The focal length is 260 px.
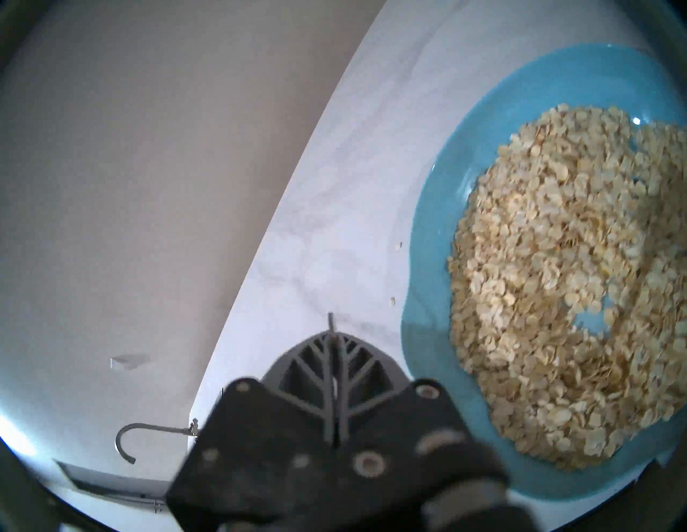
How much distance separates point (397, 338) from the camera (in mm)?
238

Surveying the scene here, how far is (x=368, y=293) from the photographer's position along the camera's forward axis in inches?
11.58

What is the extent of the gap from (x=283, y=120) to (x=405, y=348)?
30.76 inches

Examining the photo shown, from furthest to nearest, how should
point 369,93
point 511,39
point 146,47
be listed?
point 146,47 > point 369,93 > point 511,39

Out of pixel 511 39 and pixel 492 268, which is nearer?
pixel 492 268

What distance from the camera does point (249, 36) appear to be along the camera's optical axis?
1.933ft

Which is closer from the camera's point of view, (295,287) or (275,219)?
(295,287)

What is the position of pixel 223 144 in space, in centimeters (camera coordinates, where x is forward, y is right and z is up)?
(73.2, -34.0, 34.8)

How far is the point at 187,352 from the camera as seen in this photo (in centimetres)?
115.8

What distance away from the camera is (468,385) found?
145mm

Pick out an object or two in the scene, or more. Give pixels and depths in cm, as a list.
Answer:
- loose flaked cereal (572, 282): 11.8 cm

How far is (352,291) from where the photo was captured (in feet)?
1.060

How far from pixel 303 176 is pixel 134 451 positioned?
2375mm

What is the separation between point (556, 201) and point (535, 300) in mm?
59

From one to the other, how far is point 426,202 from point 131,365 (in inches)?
58.96

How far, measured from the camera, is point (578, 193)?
0.124 m

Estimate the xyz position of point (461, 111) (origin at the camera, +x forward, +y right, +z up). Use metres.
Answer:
(0.245, 0.124, 0.154)

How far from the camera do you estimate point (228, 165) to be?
2.527ft
